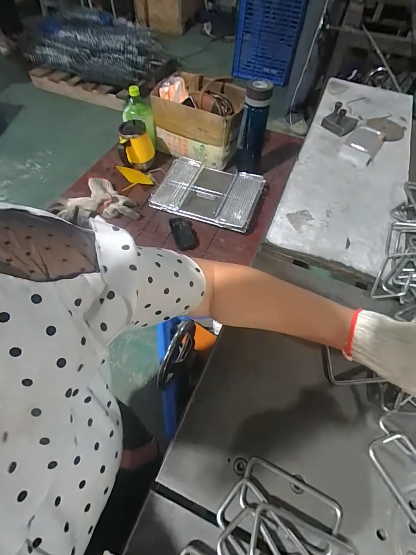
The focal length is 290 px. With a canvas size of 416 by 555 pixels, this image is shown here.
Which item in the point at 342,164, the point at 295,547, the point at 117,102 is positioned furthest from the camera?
the point at 117,102

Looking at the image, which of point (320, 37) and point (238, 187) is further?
point (320, 37)

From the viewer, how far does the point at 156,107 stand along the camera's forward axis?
0.948 meters

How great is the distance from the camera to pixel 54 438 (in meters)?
0.245

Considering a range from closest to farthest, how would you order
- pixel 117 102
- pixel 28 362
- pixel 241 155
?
pixel 28 362 < pixel 241 155 < pixel 117 102

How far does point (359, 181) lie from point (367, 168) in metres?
0.048

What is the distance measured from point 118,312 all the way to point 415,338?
285 mm

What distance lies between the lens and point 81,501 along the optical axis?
0.282m

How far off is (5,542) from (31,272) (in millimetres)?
196

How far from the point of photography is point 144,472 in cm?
57.2

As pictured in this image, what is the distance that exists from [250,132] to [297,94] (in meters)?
1.346

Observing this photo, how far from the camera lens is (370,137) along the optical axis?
0.675 meters

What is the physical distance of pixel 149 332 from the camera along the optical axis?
50.24 inches

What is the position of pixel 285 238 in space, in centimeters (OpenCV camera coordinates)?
(13.8, -6.8, 51.1)

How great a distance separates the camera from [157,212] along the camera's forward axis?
895 mm

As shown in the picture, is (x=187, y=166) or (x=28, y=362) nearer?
(x=28, y=362)

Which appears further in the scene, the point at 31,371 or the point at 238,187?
the point at 238,187

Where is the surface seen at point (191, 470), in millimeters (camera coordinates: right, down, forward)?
(-18, 216, 324)

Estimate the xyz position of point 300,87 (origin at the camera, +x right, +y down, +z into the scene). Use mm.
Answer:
(683, -1409, 2143)

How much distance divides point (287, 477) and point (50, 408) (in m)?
0.260

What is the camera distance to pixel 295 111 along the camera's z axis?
2.308m

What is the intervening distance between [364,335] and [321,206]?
335 millimetres

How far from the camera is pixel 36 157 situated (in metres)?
2.047
